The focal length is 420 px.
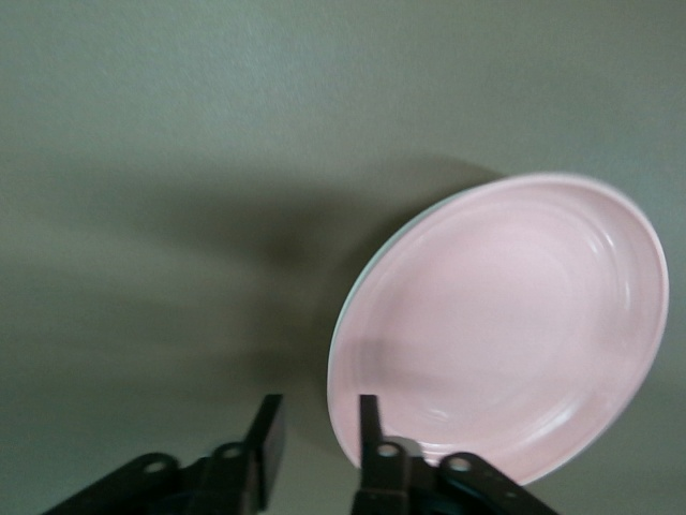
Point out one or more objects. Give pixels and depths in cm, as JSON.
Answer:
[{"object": "pink plate", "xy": [505, 334], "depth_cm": 24.6}]

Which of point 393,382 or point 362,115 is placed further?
point 393,382

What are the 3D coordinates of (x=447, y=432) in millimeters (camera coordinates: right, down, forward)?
(63, 107, 259)

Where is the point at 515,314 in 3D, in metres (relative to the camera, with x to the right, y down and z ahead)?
(0.099, 0.031, 0.243)

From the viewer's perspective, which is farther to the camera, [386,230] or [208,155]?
[386,230]

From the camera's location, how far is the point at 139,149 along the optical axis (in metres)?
0.18

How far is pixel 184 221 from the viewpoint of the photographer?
0.20m

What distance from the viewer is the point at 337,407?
225 mm

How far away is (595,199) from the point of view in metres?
0.22

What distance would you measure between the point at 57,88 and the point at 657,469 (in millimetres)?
463

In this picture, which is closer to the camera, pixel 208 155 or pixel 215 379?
pixel 208 155

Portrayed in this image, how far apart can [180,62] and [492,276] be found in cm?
18.7

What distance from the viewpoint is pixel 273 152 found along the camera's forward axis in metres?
0.20

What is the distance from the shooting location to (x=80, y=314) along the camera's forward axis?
19.9cm

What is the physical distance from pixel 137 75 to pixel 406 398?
214 mm

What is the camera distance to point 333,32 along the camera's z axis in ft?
0.61

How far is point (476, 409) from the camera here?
25.9cm

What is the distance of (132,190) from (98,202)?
0.052 ft
